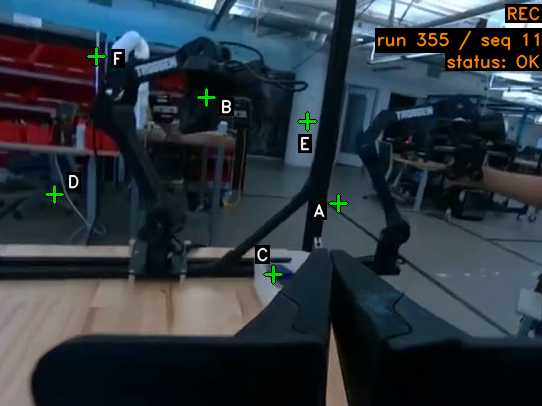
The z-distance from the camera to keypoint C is 0.76 m.
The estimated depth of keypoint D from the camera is 3.36 m.
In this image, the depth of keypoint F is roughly 3.81 m.
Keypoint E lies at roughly 5.84 m from the camera.
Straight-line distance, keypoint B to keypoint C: 0.37 m.
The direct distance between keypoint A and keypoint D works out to 3.43 m.
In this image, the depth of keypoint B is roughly 0.65 m.
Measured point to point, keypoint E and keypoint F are 3.10 m apart.
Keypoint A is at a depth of 5.24 m.
